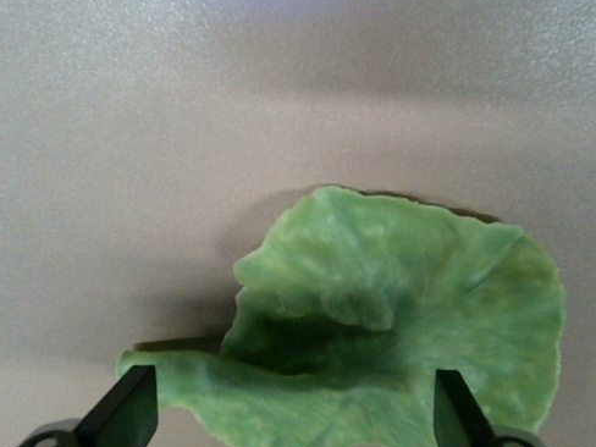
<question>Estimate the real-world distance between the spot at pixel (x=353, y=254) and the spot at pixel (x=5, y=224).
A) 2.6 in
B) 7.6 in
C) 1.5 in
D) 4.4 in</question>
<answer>D)</answer>
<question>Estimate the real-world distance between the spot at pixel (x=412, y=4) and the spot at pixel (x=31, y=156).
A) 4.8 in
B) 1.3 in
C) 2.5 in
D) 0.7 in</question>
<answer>A)</answer>
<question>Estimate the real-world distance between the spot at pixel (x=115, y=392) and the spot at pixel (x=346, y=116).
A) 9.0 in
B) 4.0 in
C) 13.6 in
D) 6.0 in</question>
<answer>B)</answer>
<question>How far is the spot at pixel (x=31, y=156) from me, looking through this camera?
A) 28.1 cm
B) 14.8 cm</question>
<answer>B)</answer>
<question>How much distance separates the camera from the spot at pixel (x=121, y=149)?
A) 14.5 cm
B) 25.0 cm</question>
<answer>A)</answer>
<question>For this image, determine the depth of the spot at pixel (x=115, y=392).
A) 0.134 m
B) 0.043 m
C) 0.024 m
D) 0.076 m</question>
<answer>A)</answer>
